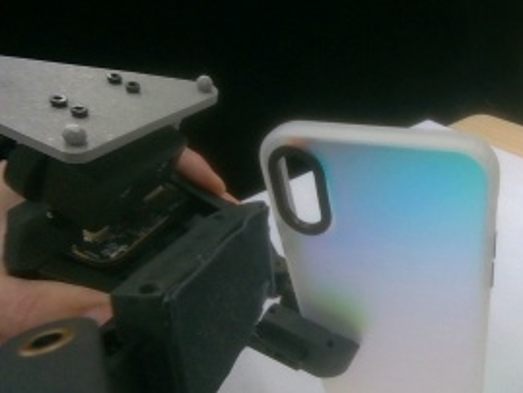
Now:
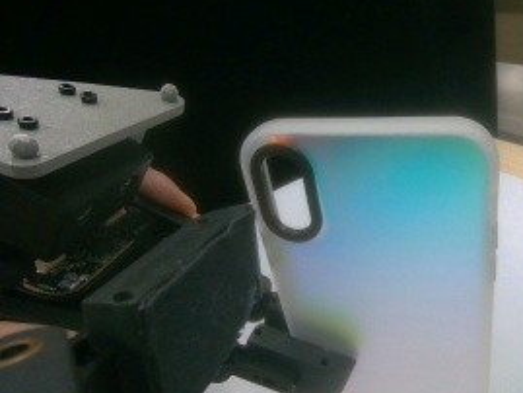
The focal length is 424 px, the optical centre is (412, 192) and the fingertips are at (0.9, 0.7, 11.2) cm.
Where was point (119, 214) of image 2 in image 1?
[157, 191]
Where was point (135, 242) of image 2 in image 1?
[169, 217]
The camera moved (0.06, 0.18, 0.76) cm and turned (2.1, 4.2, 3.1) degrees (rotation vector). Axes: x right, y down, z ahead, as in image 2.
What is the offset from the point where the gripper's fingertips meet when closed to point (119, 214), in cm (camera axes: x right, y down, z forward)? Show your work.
In image 1: (157, 191)
Lens distortion: small
Corrected for the turn = (157, 191) rotated by (-2.1, -4.2, -3.1) degrees = (113, 222)
Parallax in y = 222 - 214 = 8 px, too small to triangulate
Depth by eye ≈ 16.2 cm
Right of the camera = (x - centre x) · depth / focal length = (119 - 412) · 16.2 / 424 = -11.2 cm
Down from the camera = (y - centre y) · depth / focal length = (214 - 192) · 16.2 / 424 = 0.8 cm
Offset = (right, down, depth) - fingertips = (-11.2, 0.8, 16.2) - (0.9, 0.7, 11.2) = (-12.1, 0.1, 5.0) cm
Would closing now pinch that exact spot? no
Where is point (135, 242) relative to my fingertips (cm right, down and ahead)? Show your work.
In image 1: (169, 217)
Lens distortion: too large to triangulate
Depth by eye ≈ 16.0 cm
Right of the camera = (x - centre x) · depth / focal length = (135 - 412) · 16.0 / 424 = -10.5 cm
Down from the camera = (y - centre y) · depth / focal length = (242 - 192) · 16.0 / 424 = 1.9 cm
Offset = (right, down, depth) - fingertips = (-10.5, 1.9, 16.0) - (0.9, 0.7, 11.2) = (-11.4, 1.2, 4.8) cm
Would closing now pinch that exact spot? no
